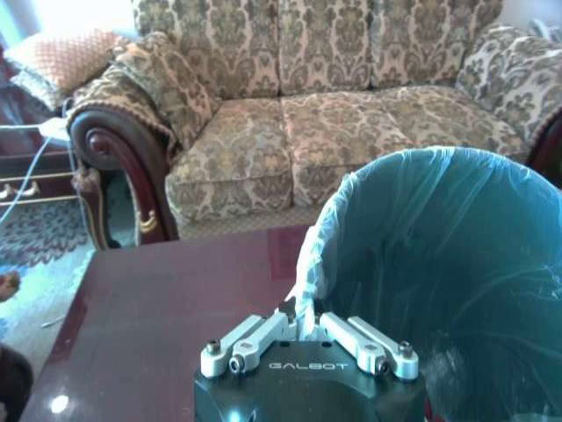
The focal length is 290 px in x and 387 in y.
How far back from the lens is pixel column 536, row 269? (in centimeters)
approximately 25.4 centimeters

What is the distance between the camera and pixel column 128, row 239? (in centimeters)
approximately 142.8 centimeters

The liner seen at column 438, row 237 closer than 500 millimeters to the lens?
yes

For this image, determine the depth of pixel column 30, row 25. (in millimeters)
approximately 1650 millimeters

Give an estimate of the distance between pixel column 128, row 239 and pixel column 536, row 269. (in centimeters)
approximately 154.7 centimeters

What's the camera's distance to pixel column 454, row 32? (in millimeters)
approximately 1605 millimeters

